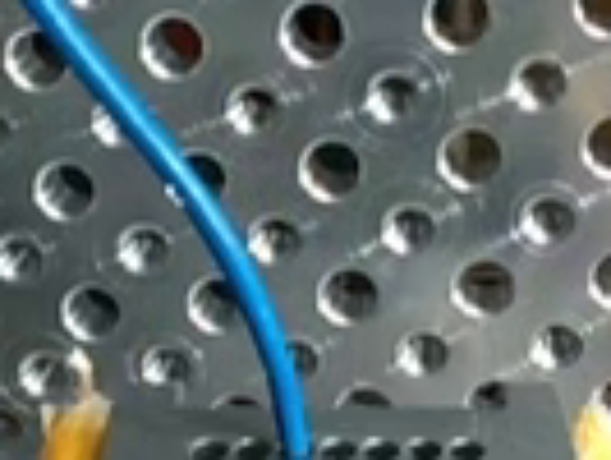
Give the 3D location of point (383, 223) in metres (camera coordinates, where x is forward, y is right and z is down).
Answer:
(0.201, 0.011, -0.001)

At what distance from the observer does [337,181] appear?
0.204m

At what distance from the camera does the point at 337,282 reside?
0.210m

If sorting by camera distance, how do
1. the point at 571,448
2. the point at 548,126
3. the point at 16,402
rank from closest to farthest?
the point at 571,448 → the point at 548,126 → the point at 16,402

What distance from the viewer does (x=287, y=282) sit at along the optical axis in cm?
20.6

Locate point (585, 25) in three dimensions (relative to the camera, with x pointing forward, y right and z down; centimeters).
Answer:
(18.6, 3.8, -2.7)

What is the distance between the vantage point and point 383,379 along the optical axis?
210mm

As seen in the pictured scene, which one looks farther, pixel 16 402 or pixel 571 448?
pixel 16 402

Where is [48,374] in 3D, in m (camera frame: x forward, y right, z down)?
(0.220, -0.041, 0.023)

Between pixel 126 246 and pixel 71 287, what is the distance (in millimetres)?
11

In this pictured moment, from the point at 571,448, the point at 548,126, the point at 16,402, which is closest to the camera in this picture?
the point at 571,448

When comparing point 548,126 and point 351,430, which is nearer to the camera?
point 351,430

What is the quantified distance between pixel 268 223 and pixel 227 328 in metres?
0.018

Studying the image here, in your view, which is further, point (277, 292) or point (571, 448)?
point (277, 292)

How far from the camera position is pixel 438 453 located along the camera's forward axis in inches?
4.65

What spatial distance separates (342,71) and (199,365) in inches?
2.05

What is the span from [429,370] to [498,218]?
0.090 feet

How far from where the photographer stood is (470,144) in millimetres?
199

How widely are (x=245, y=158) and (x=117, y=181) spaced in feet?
0.065

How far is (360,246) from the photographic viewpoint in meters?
0.202

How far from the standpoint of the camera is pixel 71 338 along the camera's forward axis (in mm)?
214

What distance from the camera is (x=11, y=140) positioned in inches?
8.00
